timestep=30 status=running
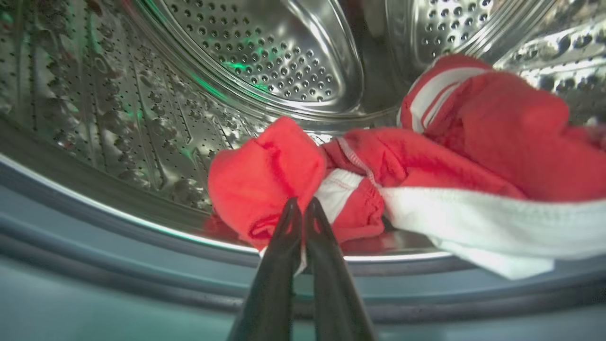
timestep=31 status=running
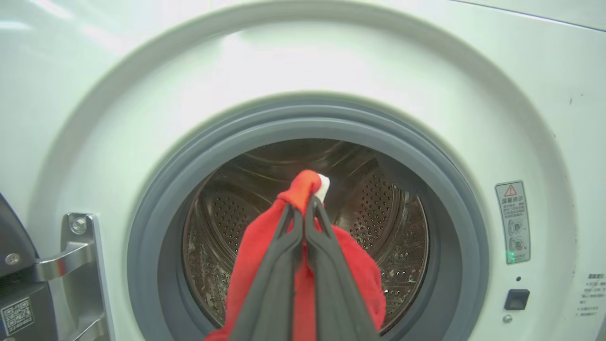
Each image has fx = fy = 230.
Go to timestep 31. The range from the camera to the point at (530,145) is 164 millimeters.
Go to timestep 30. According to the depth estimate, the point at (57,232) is 104 millimeters from the camera.
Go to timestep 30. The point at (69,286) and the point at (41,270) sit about 14 millimeters from each other.
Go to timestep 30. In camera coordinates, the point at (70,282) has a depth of 101 millimeters.
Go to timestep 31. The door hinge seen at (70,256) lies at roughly 168 millimeters from the camera.
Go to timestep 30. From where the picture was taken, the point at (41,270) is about 97 millimeters away.
